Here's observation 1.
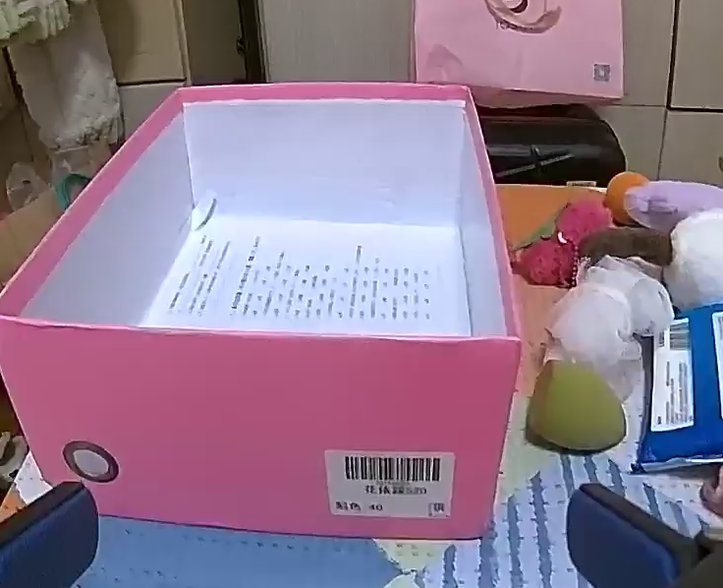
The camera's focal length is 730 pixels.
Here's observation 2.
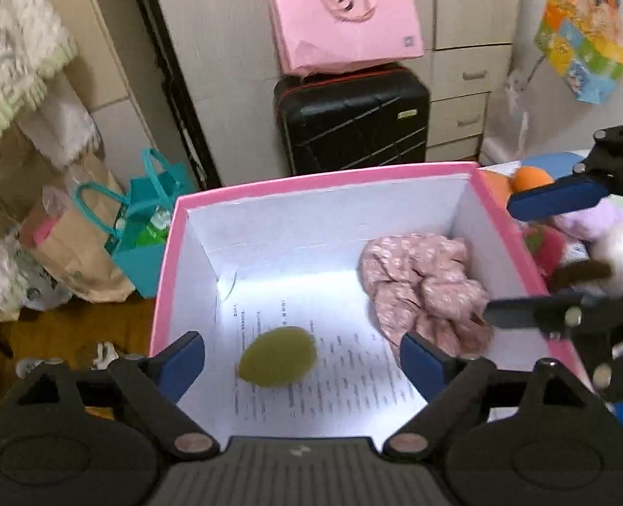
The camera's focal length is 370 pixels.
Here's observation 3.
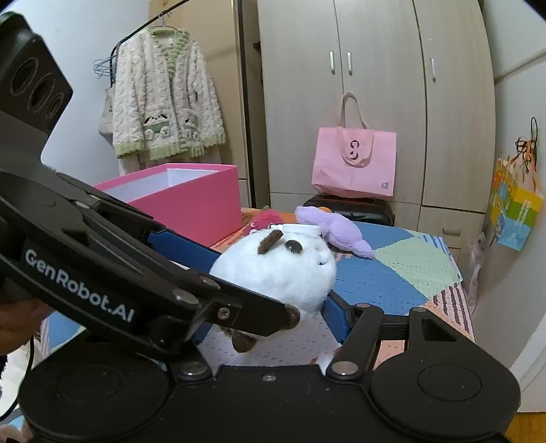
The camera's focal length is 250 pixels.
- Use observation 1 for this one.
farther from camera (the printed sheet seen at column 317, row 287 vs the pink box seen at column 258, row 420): The printed sheet
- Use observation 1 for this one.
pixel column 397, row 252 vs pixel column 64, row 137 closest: Pixel column 397, row 252
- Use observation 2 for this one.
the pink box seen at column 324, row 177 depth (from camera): 23 cm
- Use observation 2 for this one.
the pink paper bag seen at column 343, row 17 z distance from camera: 67 cm
